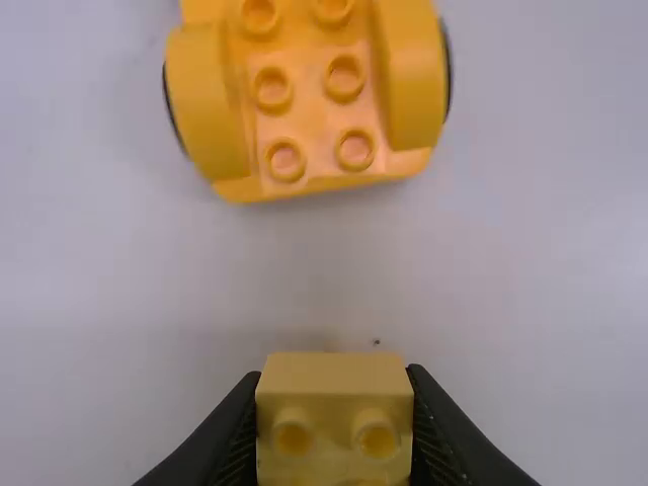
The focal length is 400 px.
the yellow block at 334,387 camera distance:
0.080 metres
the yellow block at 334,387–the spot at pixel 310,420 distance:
0.008 metres
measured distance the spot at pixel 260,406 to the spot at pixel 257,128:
0.059 metres
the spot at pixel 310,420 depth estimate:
0.079 metres
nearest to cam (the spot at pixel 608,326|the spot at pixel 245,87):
The spot at pixel 245,87
